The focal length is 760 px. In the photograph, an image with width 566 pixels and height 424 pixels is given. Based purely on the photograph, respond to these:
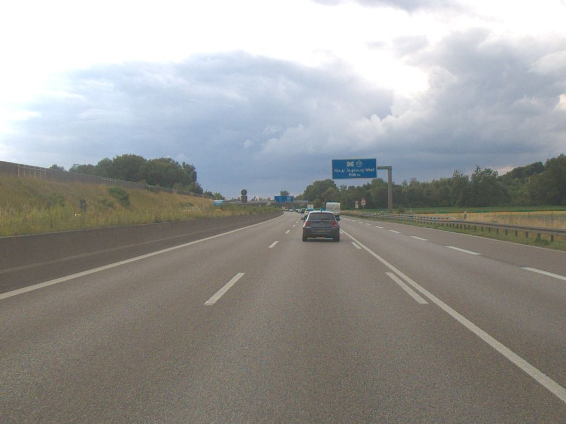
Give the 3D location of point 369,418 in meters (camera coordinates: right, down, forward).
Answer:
(0.65, 1.49, 5.73)

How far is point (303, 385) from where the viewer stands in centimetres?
661

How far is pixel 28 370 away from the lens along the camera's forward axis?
7.31 metres

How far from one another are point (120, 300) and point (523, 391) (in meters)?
8.14

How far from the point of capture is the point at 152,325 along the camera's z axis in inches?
396

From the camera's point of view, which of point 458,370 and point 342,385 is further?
point 458,370

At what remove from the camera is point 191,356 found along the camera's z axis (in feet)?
26.2

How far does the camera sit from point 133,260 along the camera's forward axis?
74.5ft

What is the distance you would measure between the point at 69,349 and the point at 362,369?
3315 mm

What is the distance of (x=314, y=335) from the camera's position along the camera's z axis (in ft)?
30.7

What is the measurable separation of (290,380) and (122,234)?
60.5ft

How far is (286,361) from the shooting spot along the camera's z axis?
7.74m

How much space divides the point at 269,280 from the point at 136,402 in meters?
10.3

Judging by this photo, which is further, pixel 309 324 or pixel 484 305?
pixel 484 305

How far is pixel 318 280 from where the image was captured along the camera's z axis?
16305 mm

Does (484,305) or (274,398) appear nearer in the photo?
(274,398)

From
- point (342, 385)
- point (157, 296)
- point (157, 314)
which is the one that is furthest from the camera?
point (157, 296)

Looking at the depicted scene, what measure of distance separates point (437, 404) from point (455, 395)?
0.38 m

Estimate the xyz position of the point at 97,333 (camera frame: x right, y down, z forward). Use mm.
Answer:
(-2264, 1419, 9459)

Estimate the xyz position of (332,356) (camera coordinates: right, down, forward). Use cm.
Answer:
(52, 142, 789)

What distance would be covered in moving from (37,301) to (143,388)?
668 centimetres

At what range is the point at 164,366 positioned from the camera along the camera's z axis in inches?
292

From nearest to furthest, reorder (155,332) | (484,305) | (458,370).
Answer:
(458,370) → (155,332) → (484,305)
